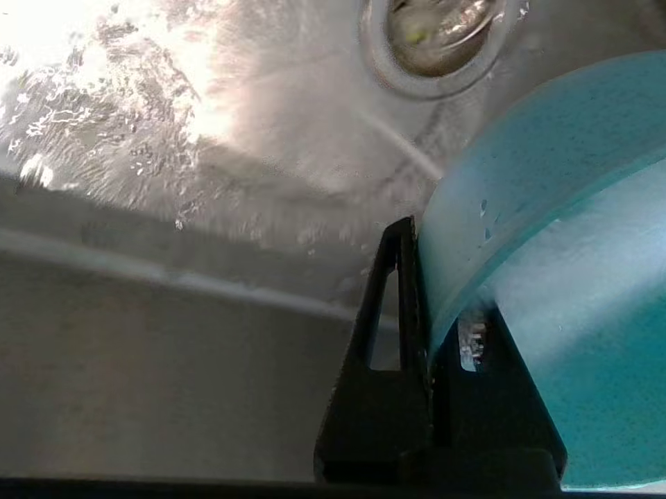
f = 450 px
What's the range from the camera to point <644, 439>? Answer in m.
0.132 m

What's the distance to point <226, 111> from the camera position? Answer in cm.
28.9 cm

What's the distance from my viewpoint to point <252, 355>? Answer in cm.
34.4 cm

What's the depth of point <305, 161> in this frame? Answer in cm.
32.4 cm

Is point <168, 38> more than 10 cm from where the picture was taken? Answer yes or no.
yes

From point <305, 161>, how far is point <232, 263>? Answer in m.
0.096 m

